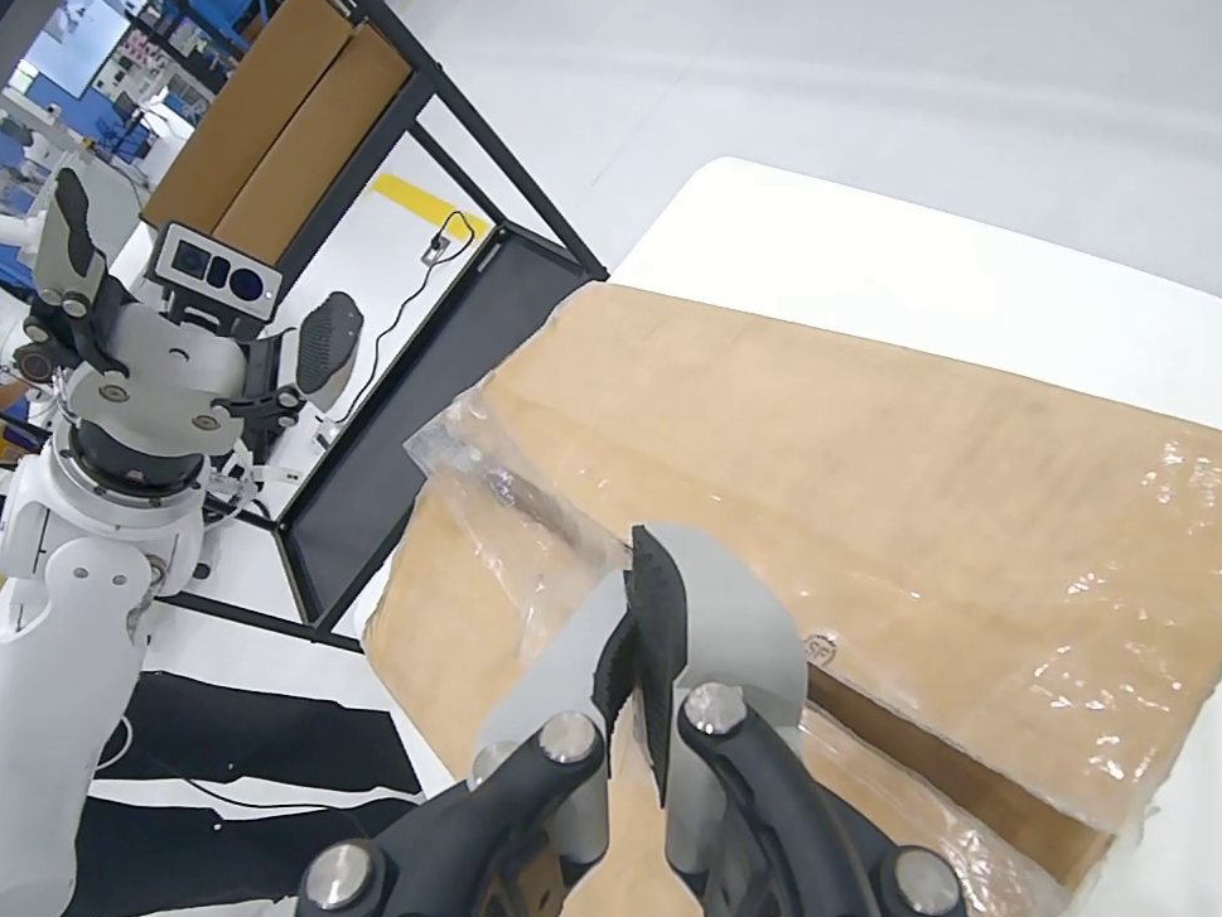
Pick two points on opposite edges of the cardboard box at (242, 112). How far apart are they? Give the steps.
Real size ~ 6.8 cm
Edge pixels: (219, 96), (276, 137)
Size in pixels = sqrt((276 - 219)**2 + (137 - 96)**2) = 70 px
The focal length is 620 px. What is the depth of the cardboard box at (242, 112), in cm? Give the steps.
Depth = focal length * real size / size in pixels = 620 * 6.8 / 70 = 60.2 cm
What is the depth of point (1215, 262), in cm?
85.2
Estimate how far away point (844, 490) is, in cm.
21.4
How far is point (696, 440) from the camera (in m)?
0.255
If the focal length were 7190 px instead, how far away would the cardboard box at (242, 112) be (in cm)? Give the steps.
Depth = focal length * real size / size in pixels = 7190 * 6.8 / 70 = 698.5 cm
